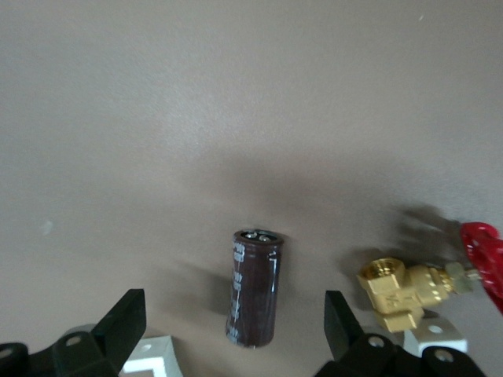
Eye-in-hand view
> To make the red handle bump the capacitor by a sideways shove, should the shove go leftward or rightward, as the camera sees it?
leftward
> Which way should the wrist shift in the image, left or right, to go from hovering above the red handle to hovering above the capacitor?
left
